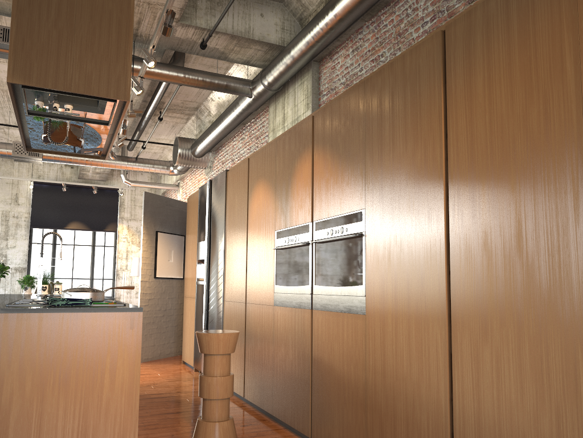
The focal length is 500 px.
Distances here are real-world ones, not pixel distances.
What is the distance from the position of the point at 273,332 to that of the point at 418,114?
289 cm

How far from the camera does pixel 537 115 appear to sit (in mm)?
2462

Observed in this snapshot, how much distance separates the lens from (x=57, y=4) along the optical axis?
117 inches

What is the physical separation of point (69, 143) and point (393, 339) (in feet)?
9.71

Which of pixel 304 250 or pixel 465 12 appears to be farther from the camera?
pixel 304 250

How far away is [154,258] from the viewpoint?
954cm

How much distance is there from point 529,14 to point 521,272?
1296 millimetres

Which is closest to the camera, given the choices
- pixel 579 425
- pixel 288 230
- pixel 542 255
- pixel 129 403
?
pixel 579 425

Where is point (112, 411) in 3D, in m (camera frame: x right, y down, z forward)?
(-1.01, 0.99, 2.84)

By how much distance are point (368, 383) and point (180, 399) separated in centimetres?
333

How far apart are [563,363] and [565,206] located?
0.70m

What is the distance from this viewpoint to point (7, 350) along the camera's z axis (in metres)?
2.65

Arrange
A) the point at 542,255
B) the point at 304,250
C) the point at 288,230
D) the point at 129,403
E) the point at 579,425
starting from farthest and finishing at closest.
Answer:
the point at 288,230
the point at 304,250
the point at 129,403
the point at 542,255
the point at 579,425

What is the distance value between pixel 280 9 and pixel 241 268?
3583 millimetres

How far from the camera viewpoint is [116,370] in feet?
9.41

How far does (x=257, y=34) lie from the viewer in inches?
266

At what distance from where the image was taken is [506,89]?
2.65 metres

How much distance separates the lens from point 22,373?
267cm

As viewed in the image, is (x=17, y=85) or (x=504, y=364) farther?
(x=17, y=85)

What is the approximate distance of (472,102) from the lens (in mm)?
2863

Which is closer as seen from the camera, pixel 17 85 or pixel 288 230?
pixel 17 85

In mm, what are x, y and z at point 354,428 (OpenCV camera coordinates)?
(473, 1447, 3796)

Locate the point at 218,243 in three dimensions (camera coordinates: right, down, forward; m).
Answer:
(-1.06, 0.11, 7.28)
